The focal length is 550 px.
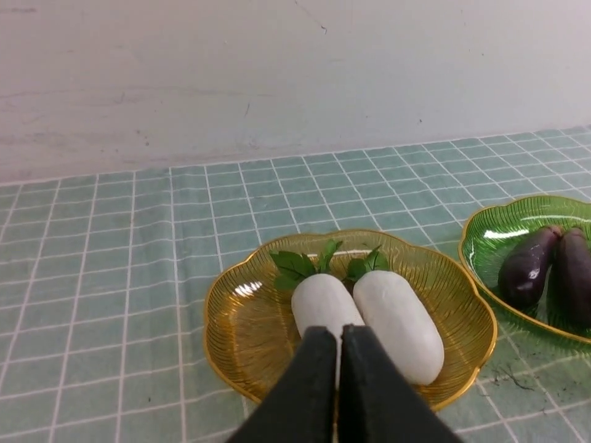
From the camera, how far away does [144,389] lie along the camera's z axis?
0.458m

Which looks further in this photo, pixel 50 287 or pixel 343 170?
pixel 343 170

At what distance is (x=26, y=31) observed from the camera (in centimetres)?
69.5

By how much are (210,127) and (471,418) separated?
21.54 inches

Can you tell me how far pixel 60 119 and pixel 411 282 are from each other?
1.692 ft

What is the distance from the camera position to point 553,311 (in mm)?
517

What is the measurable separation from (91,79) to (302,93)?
28.0 cm

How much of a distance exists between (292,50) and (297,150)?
149mm

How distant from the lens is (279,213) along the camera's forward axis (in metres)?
0.690

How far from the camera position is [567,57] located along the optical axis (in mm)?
847

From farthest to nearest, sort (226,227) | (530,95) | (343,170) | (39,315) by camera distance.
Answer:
(530,95) → (343,170) → (226,227) → (39,315)

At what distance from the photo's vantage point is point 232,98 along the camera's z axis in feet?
2.593

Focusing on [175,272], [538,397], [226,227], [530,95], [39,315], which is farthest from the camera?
[530,95]

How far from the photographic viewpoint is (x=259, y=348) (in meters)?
0.488

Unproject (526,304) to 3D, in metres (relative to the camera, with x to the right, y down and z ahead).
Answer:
(0.215, 0.077, 0.505)

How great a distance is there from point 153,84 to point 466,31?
1.463 ft

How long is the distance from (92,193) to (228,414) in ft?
1.368

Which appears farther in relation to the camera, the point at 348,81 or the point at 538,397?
the point at 348,81

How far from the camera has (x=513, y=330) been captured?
0.494 m

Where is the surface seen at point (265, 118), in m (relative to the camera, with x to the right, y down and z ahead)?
(-0.044, -0.150, 0.814)

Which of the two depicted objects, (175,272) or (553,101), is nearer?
(175,272)

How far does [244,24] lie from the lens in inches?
29.04

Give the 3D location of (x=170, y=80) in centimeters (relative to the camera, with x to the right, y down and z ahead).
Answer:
(-16.7, -18.9, 76.1)
